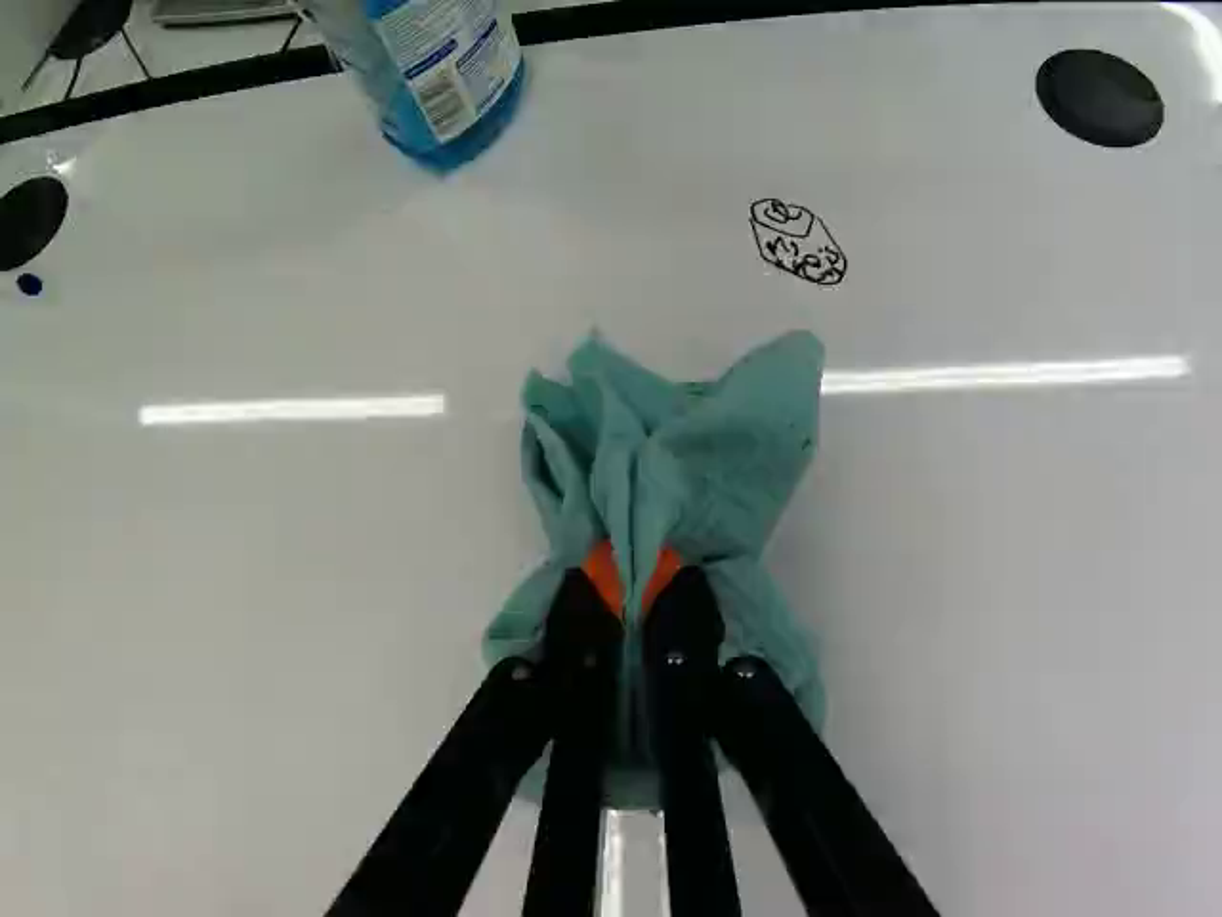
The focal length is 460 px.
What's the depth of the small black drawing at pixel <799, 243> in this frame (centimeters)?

Around 29.3 centimeters.

